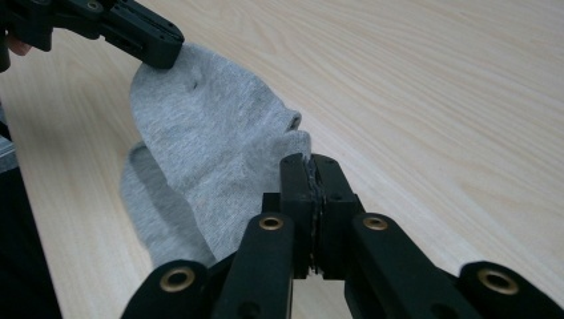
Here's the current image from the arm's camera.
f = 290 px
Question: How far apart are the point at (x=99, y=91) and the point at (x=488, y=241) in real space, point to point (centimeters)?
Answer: Approx. 33.6 cm.

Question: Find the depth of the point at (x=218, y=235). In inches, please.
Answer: Approx. 5.4 in.

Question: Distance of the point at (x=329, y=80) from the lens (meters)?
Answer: Approx. 0.262 m.

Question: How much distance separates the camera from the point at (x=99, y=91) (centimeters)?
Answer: Approx. 27.3 cm.

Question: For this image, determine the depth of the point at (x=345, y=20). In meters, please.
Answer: Approx. 0.315 m.

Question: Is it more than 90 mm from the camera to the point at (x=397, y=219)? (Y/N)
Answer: Y.

